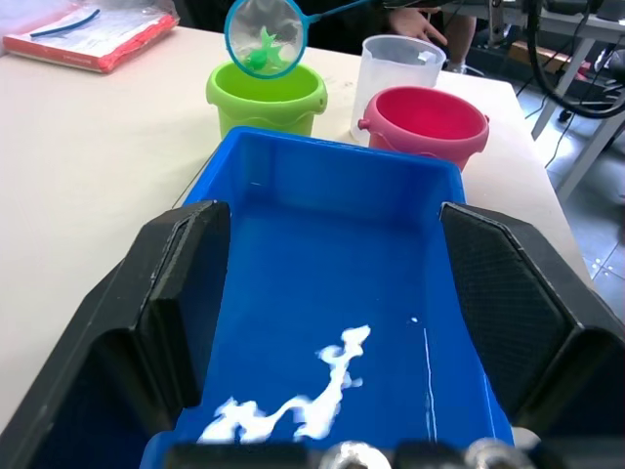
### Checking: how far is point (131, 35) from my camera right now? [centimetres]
~59cm

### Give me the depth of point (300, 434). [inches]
~8in

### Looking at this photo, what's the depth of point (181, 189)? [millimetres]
~365mm

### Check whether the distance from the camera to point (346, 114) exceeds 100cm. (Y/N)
N

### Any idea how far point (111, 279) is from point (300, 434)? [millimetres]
~179mm

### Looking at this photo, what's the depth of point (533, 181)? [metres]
~0.44m

